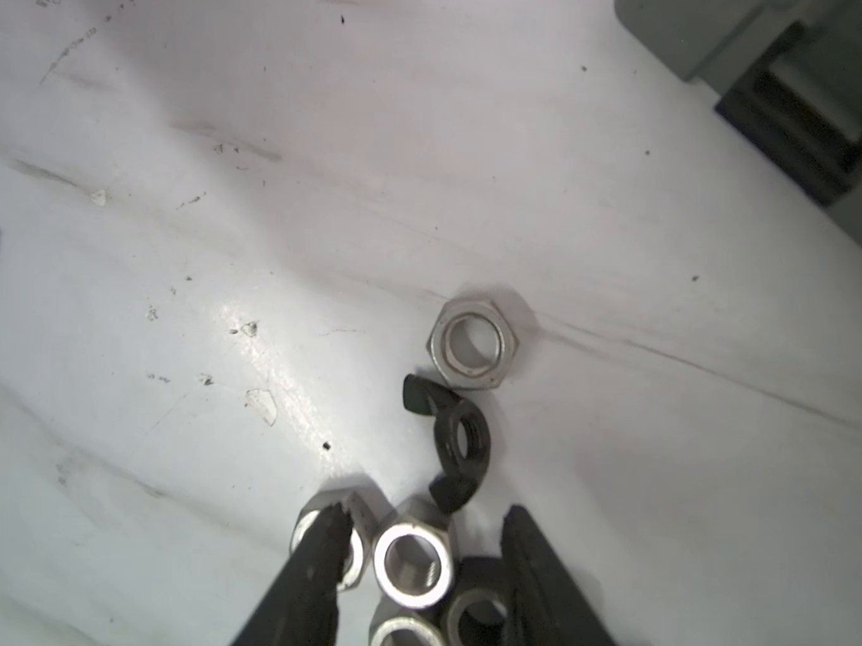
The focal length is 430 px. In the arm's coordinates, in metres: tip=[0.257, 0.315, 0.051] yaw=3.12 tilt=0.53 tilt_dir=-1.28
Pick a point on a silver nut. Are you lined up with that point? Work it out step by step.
Silver nut: pixel (470, 370)
Where the gripper would land: (435, 472)
Gap right in the picture ≈ 0.011 m
Gap up in the picture ≈ 0.030 m
Picture right, in the arm's axes = (cos(yaw), sin(yaw)) = (cos(3.12), sin(3.12)) = (-1.000, 0.022)
Picture up, in the arm's axes = (-sin(yaw), cos(yaw)) = (-0.022, -1.000)
Move = gap right × picture right + gap up × picture up = 0.011 × (-1.000, 0.022) + 0.030 × (-0.022, -1.000) = (-0.012, -0.030) m
Target = tip + move = (0.257, 0.315) + (-0.012, -0.030) = (0.245, 0.285) m
Distance to move = √((-0.012)² + (-0.030)²) = 0.032 m
Lined up (within 0.02 m)? 0.032 ≥ 0.02, so no
